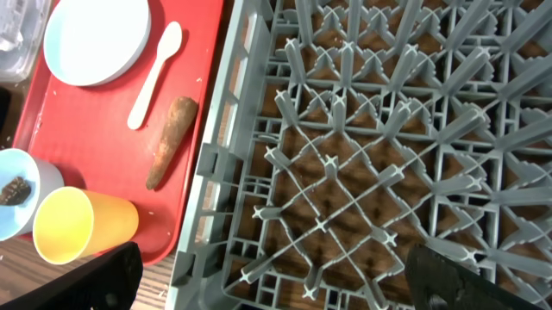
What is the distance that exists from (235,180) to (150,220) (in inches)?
5.02

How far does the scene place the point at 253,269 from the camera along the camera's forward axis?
0.801 ft

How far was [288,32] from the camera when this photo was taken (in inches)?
13.87

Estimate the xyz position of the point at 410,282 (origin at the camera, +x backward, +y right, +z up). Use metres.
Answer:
(-0.092, 0.046, -0.043)

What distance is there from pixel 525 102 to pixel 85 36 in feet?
1.92

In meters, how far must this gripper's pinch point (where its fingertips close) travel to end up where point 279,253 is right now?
0.22

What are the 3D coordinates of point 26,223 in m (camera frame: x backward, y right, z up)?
(-0.337, -0.301, -0.084)

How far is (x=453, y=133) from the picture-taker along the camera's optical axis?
10.05 inches

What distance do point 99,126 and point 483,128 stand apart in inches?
18.75

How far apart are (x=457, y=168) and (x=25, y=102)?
1.947ft

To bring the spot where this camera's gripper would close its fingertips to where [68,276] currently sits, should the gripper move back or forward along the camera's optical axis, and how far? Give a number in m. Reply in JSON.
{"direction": "back", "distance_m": 0.028}

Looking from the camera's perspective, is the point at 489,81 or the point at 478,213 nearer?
the point at 478,213

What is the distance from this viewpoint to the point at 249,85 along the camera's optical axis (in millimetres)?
311

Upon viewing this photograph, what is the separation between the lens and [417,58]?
293 millimetres

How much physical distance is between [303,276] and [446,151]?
19.7 cm

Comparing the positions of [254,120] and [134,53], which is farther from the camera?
[134,53]

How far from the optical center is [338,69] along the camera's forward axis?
12.93 inches

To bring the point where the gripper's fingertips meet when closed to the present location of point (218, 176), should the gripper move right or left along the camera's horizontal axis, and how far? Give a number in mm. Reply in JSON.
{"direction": "left", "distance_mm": 53}

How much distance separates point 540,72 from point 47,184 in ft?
1.77

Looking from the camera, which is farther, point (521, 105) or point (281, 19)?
point (281, 19)

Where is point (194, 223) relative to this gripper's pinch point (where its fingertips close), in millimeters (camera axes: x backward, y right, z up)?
(-145, -67, -25)

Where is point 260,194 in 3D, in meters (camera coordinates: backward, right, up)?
(-0.320, -0.015, -0.045)

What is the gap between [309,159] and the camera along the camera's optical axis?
1.055ft

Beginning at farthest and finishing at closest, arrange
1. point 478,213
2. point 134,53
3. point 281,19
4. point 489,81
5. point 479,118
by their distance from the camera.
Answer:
point 134,53, point 281,19, point 489,81, point 478,213, point 479,118

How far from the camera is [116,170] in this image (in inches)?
14.89

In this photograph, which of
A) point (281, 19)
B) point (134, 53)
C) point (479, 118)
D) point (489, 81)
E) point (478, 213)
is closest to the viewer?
point (479, 118)

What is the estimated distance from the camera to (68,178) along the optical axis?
394mm
